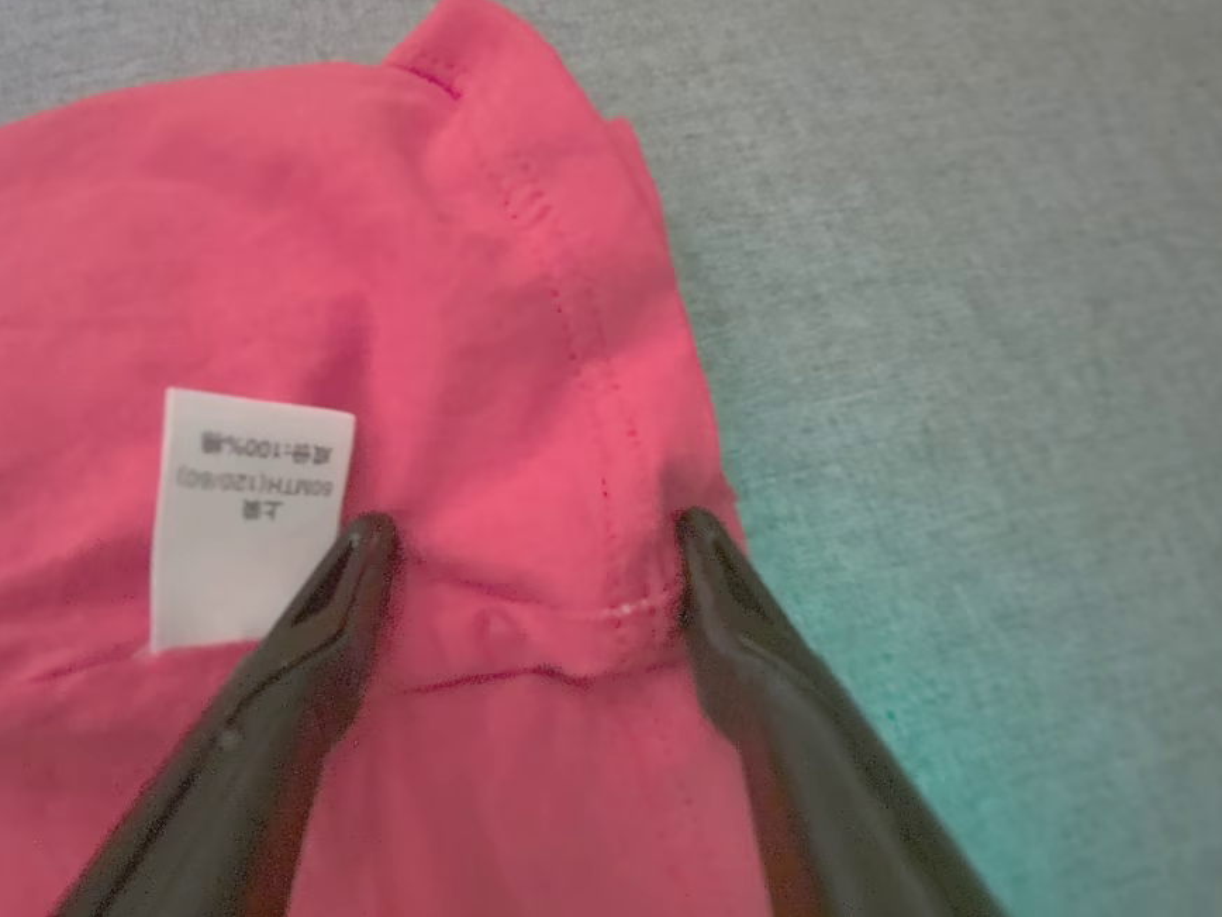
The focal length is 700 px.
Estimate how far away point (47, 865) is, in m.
0.087
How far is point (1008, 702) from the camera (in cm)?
10.9
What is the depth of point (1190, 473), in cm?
11.9
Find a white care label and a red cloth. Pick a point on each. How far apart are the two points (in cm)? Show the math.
White care label: at (256, 454), depth ≈ 9.2 cm
Red cloth: at (356, 240), depth ≈ 10.6 cm
Gap in the image plane ≈ 3.3 cm
Depth gap = 10.6 - 9.2 = 1.4 cm
Total distance = √(gap in the image plane² + depth gap²) = √(3.3² + 1.4²) = 3.6 cm
